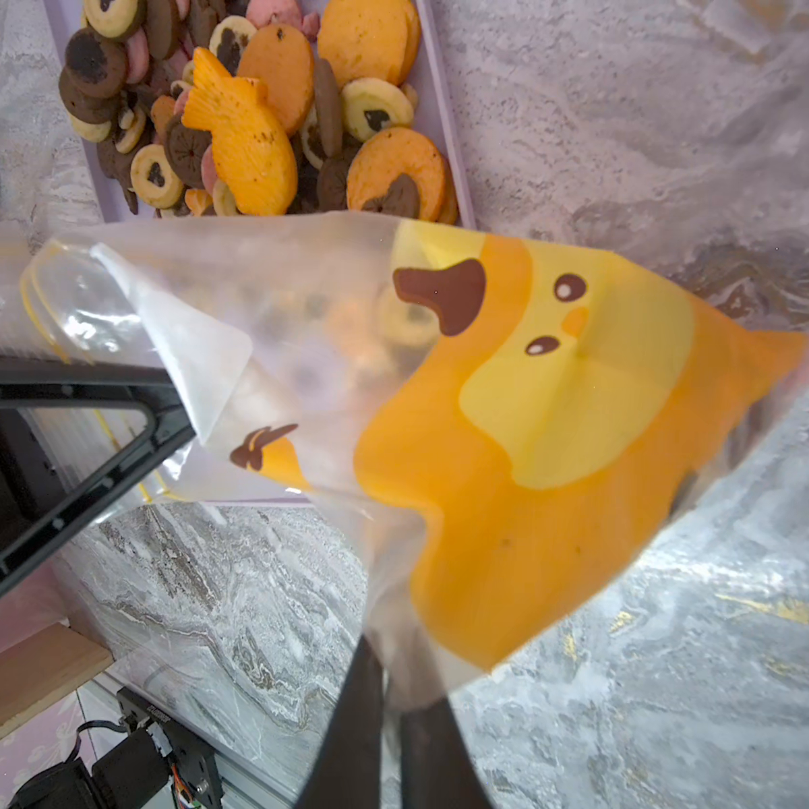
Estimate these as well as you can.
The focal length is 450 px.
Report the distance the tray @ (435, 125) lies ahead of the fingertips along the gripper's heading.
Something like 14.0 cm.
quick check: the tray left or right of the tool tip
right
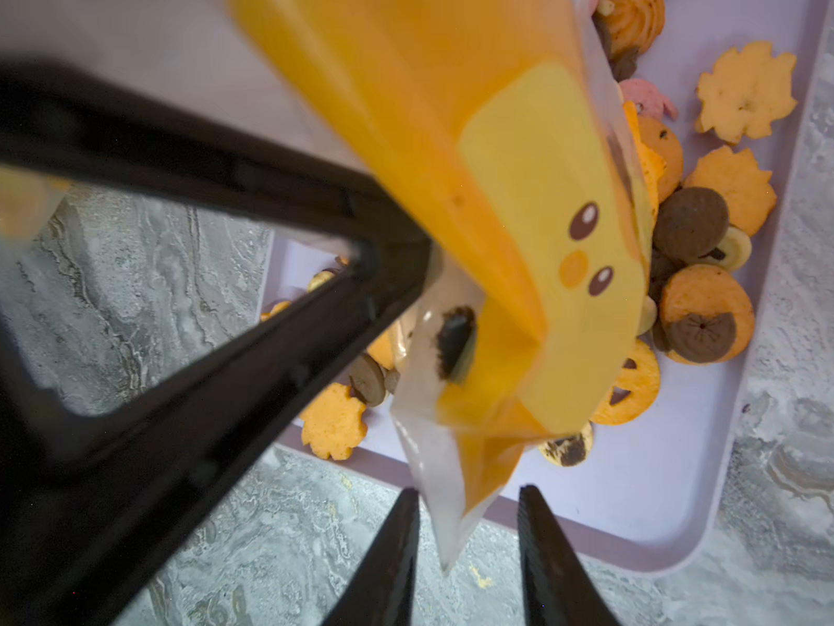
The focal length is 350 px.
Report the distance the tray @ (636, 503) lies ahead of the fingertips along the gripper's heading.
Something like 6.1 cm.
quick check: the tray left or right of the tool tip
right
